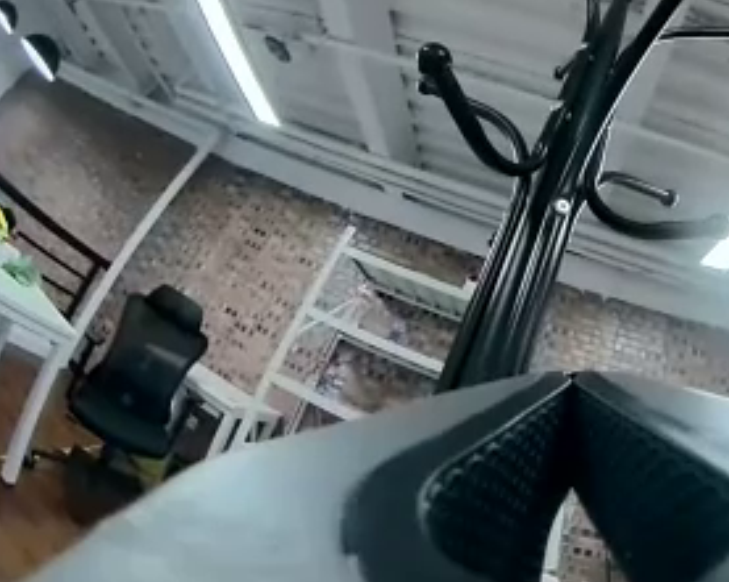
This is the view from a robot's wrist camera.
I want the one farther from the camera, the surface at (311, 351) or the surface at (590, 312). surface at (311, 351)
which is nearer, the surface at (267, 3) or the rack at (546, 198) rack at (546, 198)
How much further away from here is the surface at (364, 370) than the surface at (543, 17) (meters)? 1.5
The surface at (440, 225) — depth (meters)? 3.3
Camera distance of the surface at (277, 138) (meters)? 3.8
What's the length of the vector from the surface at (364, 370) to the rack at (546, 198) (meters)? 2.9
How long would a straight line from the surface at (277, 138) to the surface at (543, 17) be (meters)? 2.8
